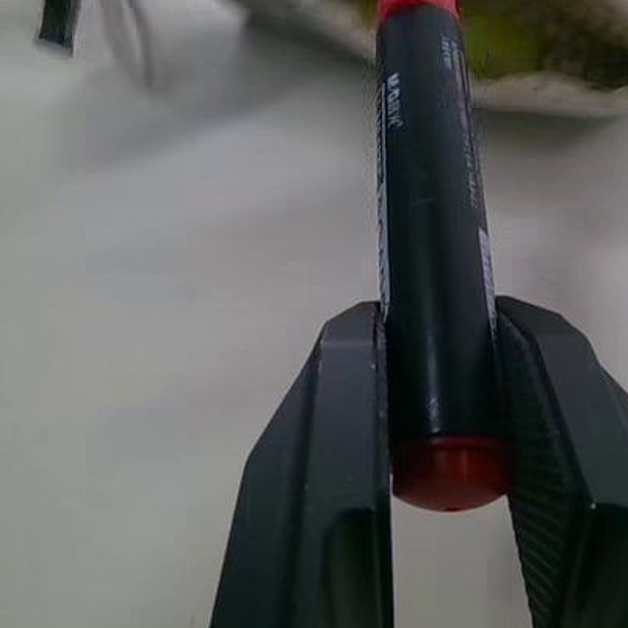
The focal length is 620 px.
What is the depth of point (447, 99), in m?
0.11
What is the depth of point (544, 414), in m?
0.07
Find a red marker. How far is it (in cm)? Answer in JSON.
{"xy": [437, 292], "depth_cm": 8.9}
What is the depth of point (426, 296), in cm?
8.9
